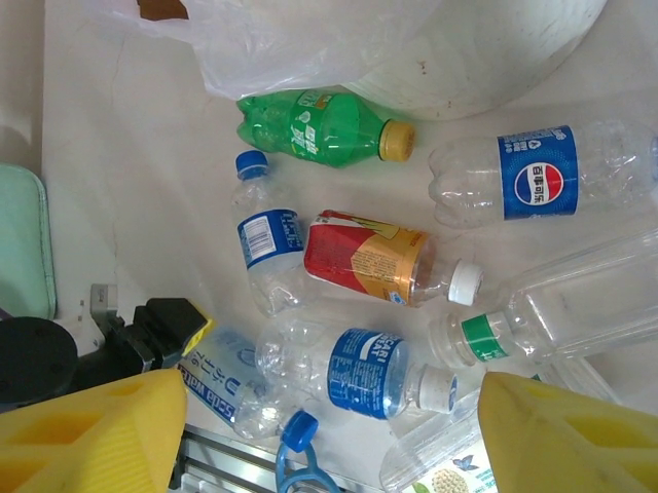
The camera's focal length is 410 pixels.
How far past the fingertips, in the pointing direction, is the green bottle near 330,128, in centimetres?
25.0

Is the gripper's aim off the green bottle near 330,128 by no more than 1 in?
yes

